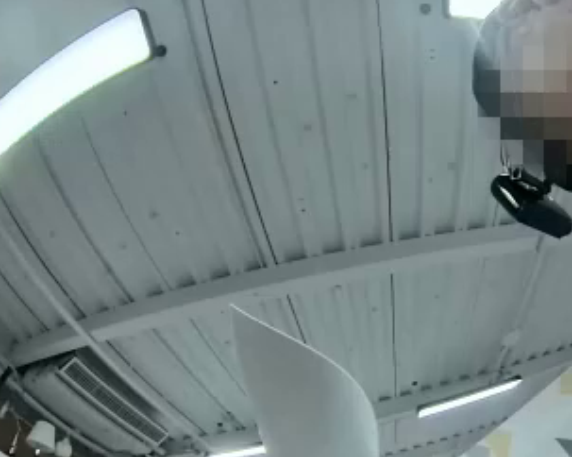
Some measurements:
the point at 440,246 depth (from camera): 1.7 metres
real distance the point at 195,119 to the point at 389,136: 1.0 metres
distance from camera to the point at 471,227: 1.7 metres
